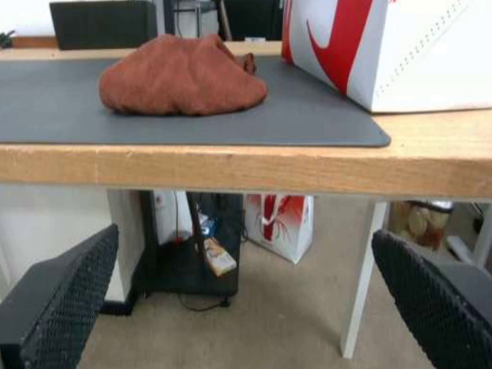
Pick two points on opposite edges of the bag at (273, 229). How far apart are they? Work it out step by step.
Real size ≈ 30.3 cm
Edges: (246, 229), (312, 229)
Size in the image = 312 - 246 = 66 px
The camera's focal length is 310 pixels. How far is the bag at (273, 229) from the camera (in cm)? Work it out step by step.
Distance = focal length * real size / size in the image = 310 * 30.3 / 66 = 142.3 cm
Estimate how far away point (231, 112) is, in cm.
28.4
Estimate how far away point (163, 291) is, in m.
1.203
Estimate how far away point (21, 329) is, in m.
0.073
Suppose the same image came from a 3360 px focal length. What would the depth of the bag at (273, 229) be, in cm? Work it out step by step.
Distance = focal length * real size / size in the image = 3360 * 30.3 / 66 = 1542.5 cm
